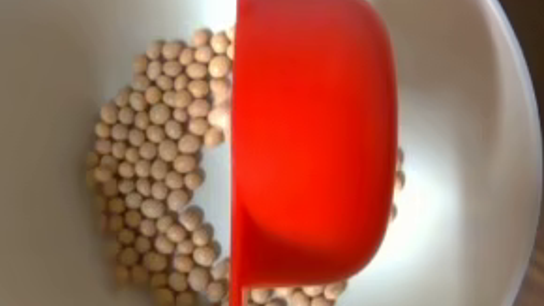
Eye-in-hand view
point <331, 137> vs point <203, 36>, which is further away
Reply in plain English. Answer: Point <203, 36> sits farther back.
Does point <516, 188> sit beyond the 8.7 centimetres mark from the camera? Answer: Yes.
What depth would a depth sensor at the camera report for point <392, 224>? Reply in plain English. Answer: Maybe 21.1 centimetres.
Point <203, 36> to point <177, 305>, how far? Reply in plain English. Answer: ~9.6 centimetres
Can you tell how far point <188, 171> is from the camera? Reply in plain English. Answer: The depth is 21.2 centimetres.
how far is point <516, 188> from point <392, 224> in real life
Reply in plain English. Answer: roughly 6.3 centimetres
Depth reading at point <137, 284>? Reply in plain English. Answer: 21.3 centimetres, roughly.
